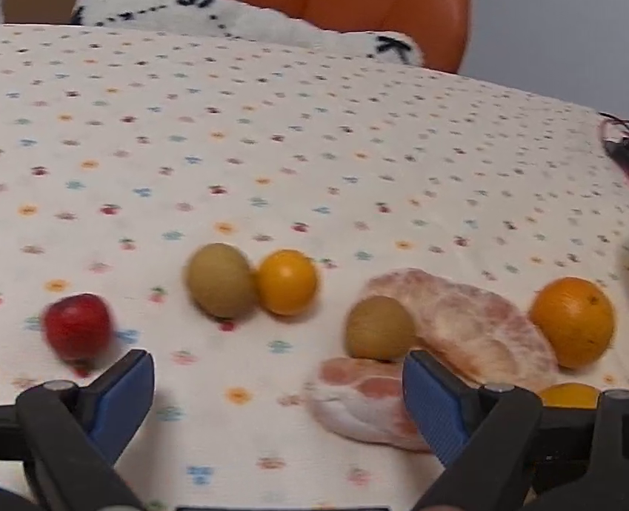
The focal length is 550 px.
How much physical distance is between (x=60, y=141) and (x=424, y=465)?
230 mm

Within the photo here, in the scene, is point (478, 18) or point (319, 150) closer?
point (319, 150)

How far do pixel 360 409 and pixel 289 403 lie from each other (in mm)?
26

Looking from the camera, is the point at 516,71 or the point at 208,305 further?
the point at 516,71

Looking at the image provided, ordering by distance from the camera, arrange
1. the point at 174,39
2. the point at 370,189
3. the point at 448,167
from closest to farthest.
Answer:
the point at 370,189, the point at 448,167, the point at 174,39

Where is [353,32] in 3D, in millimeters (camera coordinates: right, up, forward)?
(56, 302, 709)

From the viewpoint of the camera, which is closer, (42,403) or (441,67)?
(42,403)

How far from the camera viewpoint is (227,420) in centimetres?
17.2

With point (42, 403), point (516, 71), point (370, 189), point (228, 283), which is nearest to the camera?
point (42, 403)

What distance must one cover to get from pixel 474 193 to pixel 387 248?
100 millimetres

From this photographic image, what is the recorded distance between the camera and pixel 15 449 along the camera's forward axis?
88 millimetres

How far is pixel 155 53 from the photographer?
37.8 centimetres

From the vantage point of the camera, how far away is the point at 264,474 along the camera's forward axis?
0.160 metres

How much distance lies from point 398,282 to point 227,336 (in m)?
0.074

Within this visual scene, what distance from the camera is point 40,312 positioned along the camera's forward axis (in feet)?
0.588

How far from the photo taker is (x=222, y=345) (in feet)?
0.641

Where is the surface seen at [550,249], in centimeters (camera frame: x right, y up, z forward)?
(14.3, 0.2, 31.2)

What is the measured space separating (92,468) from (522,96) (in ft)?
1.919

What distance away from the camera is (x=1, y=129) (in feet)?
0.834

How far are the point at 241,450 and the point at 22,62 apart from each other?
0.301m

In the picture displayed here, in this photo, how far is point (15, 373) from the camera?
15.8 centimetres

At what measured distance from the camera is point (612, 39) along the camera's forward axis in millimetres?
1066

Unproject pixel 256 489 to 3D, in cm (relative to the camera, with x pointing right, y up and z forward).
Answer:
(-1.7, -7.1, 15.6)
